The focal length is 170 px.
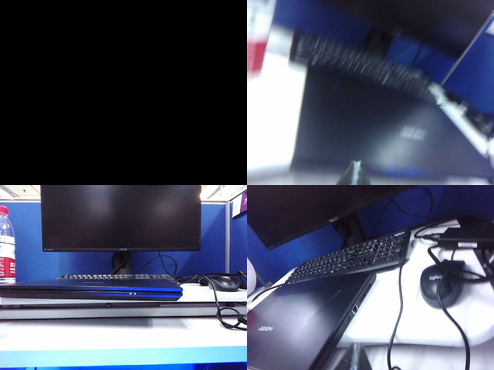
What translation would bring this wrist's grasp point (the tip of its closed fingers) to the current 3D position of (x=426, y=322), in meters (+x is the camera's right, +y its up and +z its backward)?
(0.081, -0.023, -0.137)

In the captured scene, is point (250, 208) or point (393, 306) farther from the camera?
point (250, 208)

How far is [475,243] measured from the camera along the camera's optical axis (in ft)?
1.068

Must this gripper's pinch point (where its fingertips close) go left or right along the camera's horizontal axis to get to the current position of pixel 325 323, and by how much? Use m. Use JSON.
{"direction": "left", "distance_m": 0.070}

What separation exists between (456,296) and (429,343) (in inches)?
2.89

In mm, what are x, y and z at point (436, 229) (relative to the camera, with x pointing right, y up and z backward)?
(181, 135, -506)

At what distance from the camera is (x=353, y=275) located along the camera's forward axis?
40.9 cm

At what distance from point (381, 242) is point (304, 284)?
0.798 feet

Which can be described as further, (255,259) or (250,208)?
(255,259)

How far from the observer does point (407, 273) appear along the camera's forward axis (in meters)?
0.359

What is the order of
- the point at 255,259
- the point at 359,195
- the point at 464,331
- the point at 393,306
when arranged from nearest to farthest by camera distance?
1. the point at 464,331
2. the point at 393,306
3. the point at 359,195
4. the point at 255,259

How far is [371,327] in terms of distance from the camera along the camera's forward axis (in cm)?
26.9

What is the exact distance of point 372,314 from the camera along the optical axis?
0.296 meters

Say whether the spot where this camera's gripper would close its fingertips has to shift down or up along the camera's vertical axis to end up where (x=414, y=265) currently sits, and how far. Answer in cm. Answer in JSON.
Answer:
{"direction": "up", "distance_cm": 6.2}

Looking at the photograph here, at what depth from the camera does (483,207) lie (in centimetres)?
51.1

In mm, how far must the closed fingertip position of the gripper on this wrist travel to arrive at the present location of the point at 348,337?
189

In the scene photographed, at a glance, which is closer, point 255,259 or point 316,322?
point 316,322

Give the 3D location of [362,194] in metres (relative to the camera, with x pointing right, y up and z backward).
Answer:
(-0.026, 0.211, -0.453)

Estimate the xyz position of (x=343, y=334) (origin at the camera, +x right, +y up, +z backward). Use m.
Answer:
(-0.047, -0.093, -0.280)

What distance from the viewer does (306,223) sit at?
547 mm

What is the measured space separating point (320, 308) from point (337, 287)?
69 mm

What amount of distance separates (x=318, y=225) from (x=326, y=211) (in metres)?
0.056

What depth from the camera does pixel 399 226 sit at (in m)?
0.610

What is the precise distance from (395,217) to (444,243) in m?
0.276

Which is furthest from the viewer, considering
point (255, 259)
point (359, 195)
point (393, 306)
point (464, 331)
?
point (255, 259)

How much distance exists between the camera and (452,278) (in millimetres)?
231

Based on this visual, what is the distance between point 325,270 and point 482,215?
1.630 ft
